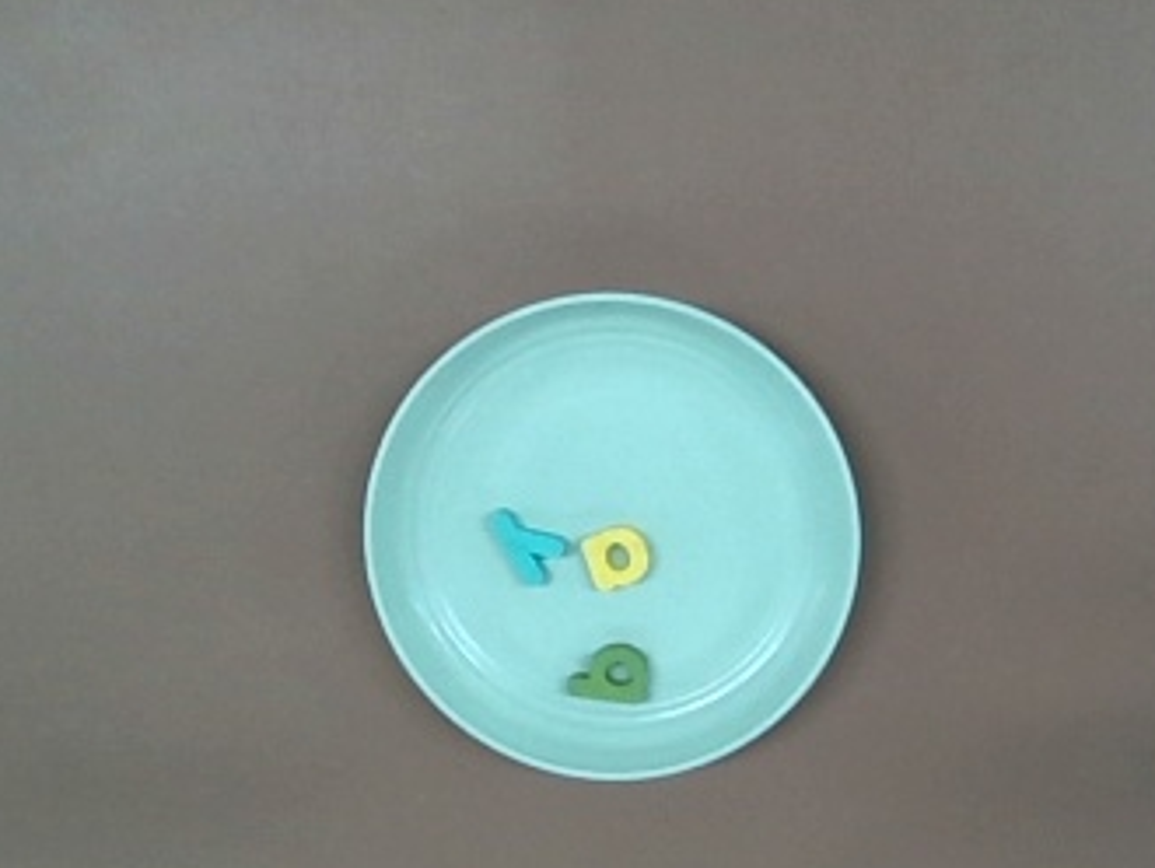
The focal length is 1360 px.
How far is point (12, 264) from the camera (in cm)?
55.9
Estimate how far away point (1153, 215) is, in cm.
53.4
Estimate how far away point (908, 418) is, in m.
0.553
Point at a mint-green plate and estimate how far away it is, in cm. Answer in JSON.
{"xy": [589, 414], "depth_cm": 55.3}
